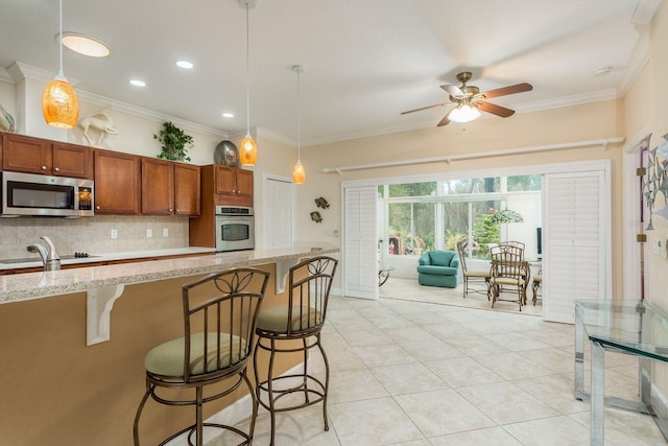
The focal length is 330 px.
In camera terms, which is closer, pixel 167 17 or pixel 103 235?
pixel 167 17

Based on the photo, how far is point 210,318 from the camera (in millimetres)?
2125

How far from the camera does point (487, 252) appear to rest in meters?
7.98

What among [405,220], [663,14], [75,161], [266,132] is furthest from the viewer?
[405,220]

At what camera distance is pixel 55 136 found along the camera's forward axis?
354cm

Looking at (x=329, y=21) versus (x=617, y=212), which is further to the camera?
(x=617, y=212)

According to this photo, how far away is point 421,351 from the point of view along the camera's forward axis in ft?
11.4

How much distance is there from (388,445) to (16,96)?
4.80 metres

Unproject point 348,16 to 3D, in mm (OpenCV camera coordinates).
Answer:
(110, -1618, 2582)

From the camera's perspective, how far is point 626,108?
3.87 meters

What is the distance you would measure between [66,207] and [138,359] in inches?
106

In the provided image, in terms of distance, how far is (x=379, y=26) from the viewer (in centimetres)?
272

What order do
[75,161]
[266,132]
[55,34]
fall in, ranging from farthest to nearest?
[266,132]
[75,161]
[55,34]

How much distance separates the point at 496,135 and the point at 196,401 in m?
4.86

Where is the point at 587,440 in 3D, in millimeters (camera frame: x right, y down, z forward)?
(1551, 1331, 2021)

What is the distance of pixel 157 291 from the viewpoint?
1832 mm

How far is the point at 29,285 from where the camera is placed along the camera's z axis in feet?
3.72

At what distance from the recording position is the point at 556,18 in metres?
2.62

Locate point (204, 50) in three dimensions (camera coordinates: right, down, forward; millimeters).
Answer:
(-1199, -1589, 3043)

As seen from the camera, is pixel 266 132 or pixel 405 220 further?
pixel 405 220

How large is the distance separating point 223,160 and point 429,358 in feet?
13.6

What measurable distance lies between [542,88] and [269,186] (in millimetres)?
4218

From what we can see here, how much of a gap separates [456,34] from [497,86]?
1.44 metres
